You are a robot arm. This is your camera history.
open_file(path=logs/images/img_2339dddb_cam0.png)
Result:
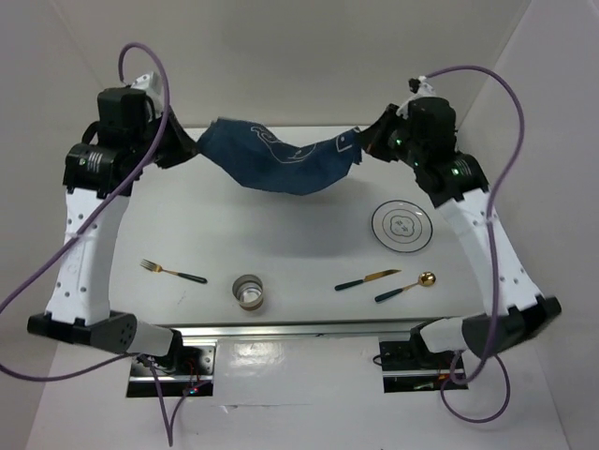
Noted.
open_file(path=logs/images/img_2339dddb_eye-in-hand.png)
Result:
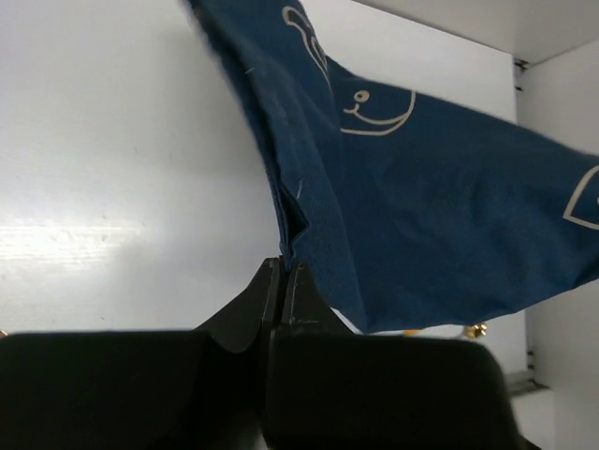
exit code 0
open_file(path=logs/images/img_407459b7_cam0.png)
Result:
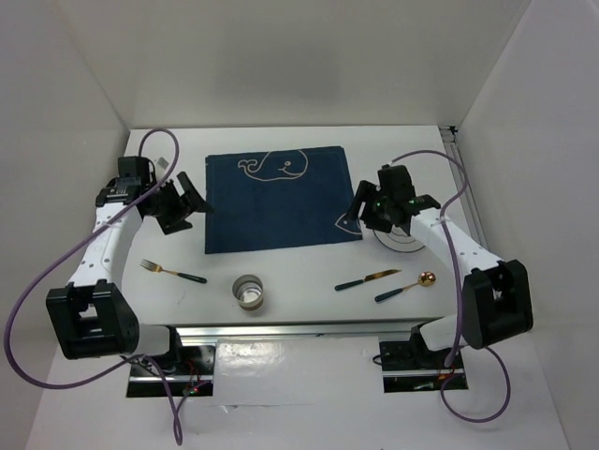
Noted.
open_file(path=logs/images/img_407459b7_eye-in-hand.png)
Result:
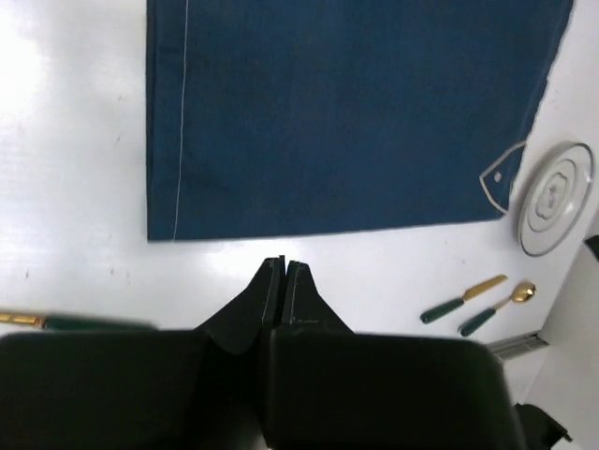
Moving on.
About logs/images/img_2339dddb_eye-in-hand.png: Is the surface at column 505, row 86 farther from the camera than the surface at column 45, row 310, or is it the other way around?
the surface at column 505, row 86
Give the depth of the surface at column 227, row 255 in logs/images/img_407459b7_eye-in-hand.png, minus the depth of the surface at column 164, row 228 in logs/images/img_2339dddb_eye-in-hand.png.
-174 mm
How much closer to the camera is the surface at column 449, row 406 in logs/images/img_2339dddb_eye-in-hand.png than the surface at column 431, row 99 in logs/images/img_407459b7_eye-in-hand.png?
335 mm
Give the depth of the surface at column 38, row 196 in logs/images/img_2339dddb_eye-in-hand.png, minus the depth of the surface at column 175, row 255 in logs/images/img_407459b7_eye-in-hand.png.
141 mm
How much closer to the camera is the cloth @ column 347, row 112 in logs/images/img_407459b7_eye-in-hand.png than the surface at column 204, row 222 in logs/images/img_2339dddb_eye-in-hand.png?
192 mm
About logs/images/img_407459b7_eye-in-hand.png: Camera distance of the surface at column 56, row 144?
224 mm
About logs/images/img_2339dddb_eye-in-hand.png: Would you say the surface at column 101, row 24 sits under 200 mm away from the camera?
no
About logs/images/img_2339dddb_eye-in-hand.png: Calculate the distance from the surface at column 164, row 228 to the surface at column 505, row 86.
785 mm
